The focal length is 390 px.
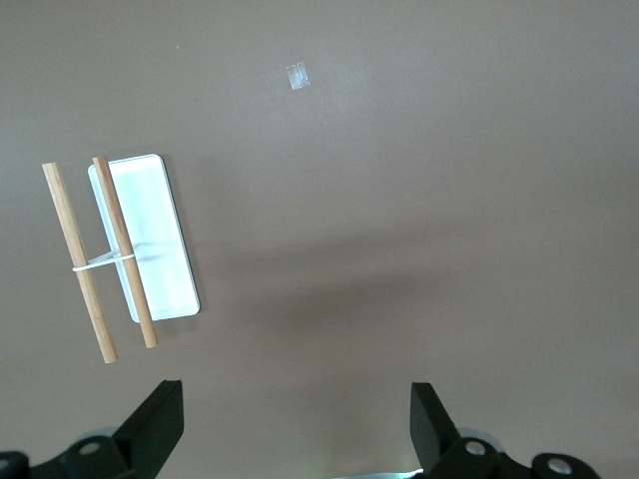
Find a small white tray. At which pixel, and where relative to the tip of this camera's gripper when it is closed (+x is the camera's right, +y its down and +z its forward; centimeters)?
(150, 230), offset (-24.0, -8.2, 39.6)

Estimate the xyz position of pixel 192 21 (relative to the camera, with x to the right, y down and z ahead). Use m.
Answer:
(-0.170, -0.290, 0.500)

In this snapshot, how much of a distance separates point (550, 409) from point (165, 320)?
0.627 m

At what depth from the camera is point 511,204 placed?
1.783 feet

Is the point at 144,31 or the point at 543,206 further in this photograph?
the point at 543,206

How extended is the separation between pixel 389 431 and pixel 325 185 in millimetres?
414

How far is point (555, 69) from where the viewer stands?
0.503 metres

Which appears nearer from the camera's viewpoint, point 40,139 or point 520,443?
point 40,139

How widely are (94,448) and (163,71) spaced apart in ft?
1.721

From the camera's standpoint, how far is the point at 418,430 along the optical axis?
0.137 meters

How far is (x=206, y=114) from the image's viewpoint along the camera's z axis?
20.72 inches

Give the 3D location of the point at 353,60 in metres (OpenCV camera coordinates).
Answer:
(0.041, -0.241, 0.507)

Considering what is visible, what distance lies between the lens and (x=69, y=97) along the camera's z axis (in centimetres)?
52.6

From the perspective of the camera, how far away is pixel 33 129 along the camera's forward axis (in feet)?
1.759

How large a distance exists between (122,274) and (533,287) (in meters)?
0.613

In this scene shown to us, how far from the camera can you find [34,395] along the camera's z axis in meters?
0.633

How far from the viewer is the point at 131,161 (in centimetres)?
53.8

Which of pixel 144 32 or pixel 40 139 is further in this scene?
pixel 40 139
